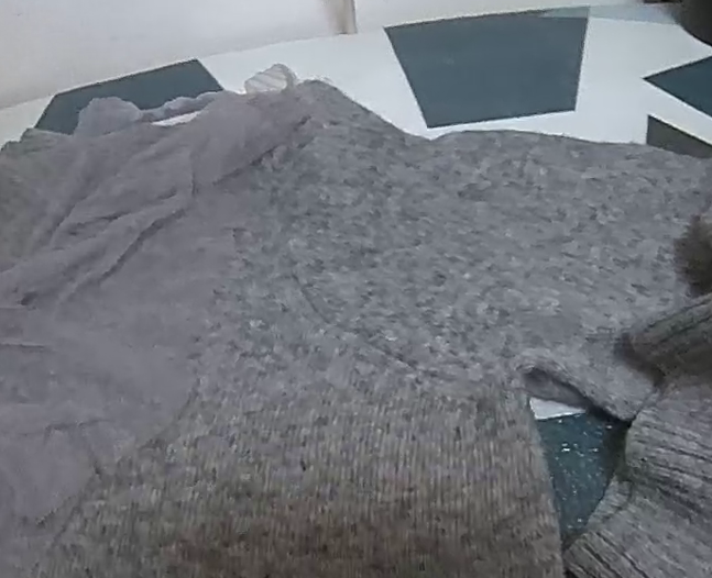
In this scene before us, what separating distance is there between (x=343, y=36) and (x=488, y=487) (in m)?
0.297

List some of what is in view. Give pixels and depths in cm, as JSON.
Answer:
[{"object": "sheer overlay", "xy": [4, 360], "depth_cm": 22.5}]

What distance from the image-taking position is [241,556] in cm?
17.7

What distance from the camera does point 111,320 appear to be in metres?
0.237

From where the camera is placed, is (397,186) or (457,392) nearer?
(457,392)

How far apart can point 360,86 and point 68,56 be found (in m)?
0.174

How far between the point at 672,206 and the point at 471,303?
84 millimetres

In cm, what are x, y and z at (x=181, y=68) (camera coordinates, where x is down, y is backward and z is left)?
(-11.7, -41.4, 8.9)

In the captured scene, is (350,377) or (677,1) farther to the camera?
(677,1)

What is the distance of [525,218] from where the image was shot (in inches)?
10.23

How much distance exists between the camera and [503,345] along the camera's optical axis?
21.5 cm

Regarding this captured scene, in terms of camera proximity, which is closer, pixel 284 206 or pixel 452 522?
pixel 452 522

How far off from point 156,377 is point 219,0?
0.264 meters

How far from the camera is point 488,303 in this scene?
0.223 meters

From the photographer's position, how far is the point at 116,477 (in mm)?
200

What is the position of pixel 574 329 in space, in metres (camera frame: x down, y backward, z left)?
(0.010, -0.213, -0.058)

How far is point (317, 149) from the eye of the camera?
0.900 ft

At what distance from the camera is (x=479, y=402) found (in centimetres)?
19.7
